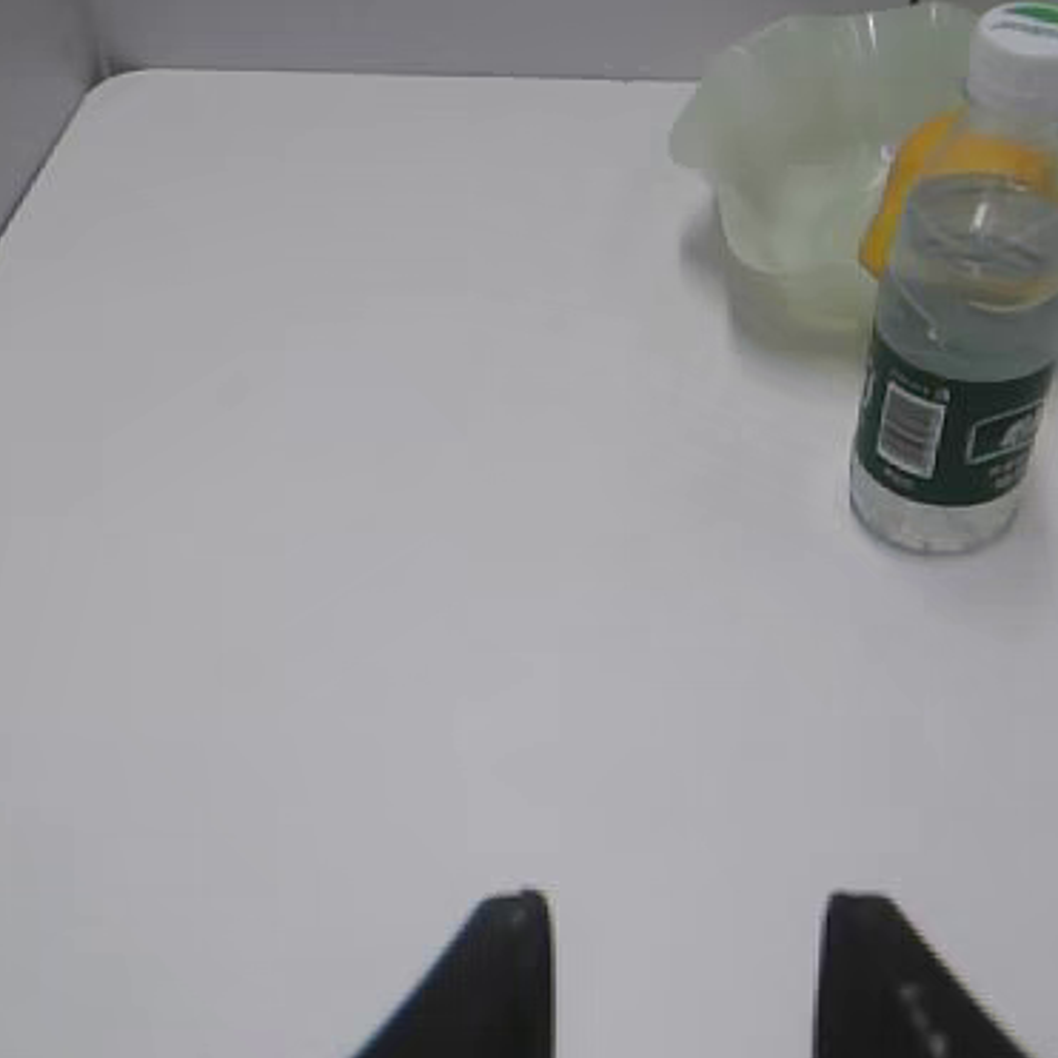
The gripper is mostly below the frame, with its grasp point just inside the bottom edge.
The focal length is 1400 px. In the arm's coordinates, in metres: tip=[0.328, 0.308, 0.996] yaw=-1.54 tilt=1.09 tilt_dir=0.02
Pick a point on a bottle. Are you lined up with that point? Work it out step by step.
Bottle: pixel (982, 272)
Spot straight below the gripper: below the picture
Offset right in the picture ≈ 0.093 m
Offset up in the picture ≈ 0.286 m
Picture right, in the arm's axes = (cos(yaw), sin(yaw)) = (cos(-1.54), sin(-1.54)) = (0.031, -1.000)
Picture up, in the arm's axes = (-sin(yaw), cos(yaw)) = (1.000, 0.031)
Move = offset right × picture right + offset up × picture up = 0.093 × (0.031, -1.000) + 0.286 × (1.000, 0.031) = (0.289, -0.084) m
Goal = tip + move = (0.328, 0.308) + (0.289, -0.084) = (0.617, 0.224) m
Distance to move = √(0.289² + (-0.084)²) = 0.301 m
Lined up (within 0.02 m)? 0.301 ≥ 0.02, so no
